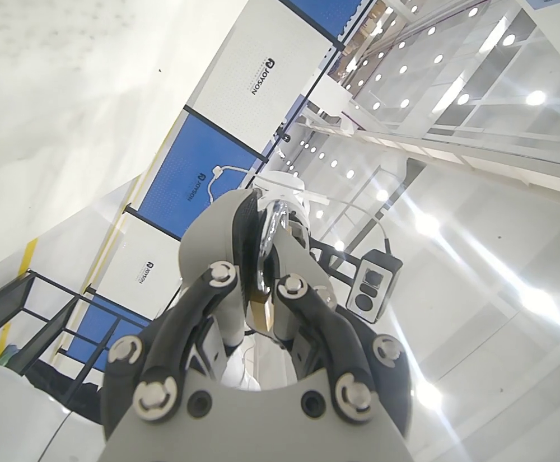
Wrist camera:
* **the spot at [493, 5]-the spot at [31, 329] closer to camera:** the spot at [31, 329]
* **the spot at [245, 122] camera range:** 3.07 m
* **estimated depth of the spot at [145, 226]:** 3.66 m
* **the spot at [423, 215] rearward offset from the spot at [532, 325]:** 2.12 m
* **the spot at [31, 329] to the spot at [423, 215] straight line:** 9.19 m
* **the spot at [250, 116] depth estimate:** 3.04 m
